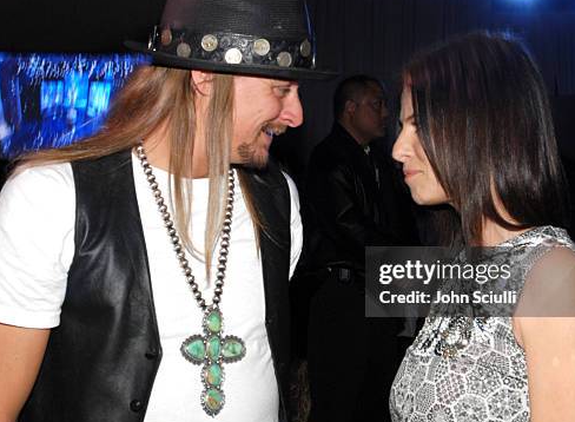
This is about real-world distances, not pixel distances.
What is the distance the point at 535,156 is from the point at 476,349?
15.7 inches

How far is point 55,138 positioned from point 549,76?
5.37m

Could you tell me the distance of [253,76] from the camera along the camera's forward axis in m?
1.64

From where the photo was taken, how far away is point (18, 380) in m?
1.39

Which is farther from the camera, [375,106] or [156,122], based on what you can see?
[375,106]

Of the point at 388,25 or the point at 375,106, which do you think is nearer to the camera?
the point at 375,106

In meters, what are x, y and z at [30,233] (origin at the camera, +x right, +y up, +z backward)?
(-0.46, -0.04, -1.39)

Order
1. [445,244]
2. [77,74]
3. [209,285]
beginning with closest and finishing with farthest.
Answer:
[209,285] → [445,244] → [77,74]

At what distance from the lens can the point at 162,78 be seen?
5.51 feet

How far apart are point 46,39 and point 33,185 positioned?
679 cm

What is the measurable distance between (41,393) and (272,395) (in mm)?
474

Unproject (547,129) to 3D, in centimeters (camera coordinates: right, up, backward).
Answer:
(52, 16, -152)

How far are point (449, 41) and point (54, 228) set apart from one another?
35.4 inches

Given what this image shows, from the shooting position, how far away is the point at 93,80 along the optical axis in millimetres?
7925

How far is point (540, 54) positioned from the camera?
848cm

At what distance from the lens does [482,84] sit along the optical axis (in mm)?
1522

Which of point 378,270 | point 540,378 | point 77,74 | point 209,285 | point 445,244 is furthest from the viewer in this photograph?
point 77,74

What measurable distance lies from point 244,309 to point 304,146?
251 inches

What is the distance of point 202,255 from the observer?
1.62 meters

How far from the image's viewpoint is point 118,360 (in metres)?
1.48

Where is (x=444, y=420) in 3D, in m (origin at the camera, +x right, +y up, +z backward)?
(0.31, -0.41, -1.51)

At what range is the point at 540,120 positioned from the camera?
4.95 ft

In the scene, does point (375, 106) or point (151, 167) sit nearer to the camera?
point (151, 167)
